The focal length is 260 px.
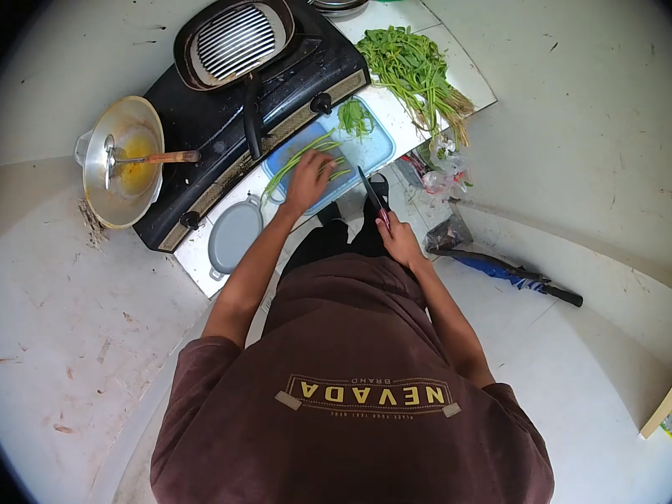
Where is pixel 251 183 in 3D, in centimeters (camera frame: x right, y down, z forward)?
(-22.6, -18.2, 64.9)

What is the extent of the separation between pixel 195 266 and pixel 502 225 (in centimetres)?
122.7

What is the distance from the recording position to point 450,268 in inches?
55.23

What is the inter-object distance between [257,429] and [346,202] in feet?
4.533

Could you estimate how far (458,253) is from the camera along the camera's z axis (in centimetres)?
129.9

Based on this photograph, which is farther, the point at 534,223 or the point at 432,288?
the point at 534,223

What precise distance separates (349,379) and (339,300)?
0.500 ft

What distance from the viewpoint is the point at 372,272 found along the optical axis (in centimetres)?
48.4

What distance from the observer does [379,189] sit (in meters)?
1.390

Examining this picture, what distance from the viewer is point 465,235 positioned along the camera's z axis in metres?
1.552

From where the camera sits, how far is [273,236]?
1.570 feet

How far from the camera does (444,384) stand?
231 mm

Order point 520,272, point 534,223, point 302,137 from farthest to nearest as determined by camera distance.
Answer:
point 520,272, point 534,223, point 302,137

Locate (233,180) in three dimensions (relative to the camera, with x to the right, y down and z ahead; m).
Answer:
(-0.251, -0.176, 0.582)

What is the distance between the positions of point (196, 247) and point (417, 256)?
60.8cm

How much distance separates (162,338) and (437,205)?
1551mm

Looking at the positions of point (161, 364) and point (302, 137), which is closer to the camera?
point (161, 364)

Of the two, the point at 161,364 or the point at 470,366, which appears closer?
the point at 470,366

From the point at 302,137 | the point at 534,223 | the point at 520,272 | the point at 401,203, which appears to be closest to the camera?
the point at 302,137

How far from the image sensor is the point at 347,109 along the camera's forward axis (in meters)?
0.574

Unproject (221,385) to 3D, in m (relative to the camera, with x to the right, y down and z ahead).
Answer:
(-0.120, 0.135, 0.222)

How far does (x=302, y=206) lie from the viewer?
1.730 ft

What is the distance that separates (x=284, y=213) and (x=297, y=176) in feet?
0.286
